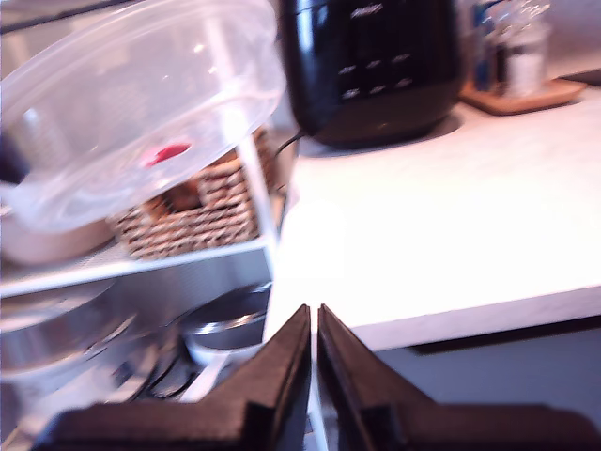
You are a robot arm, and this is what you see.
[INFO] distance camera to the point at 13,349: 29 inches.
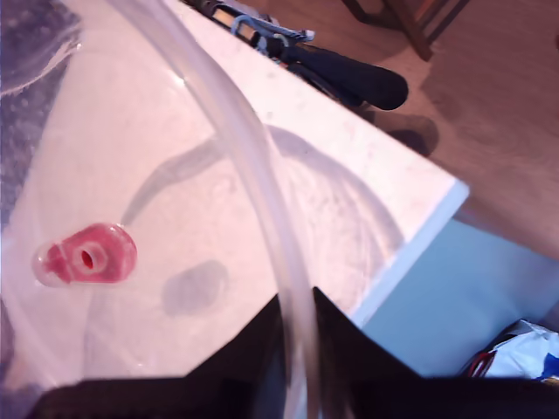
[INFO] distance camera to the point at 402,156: 7 inches.
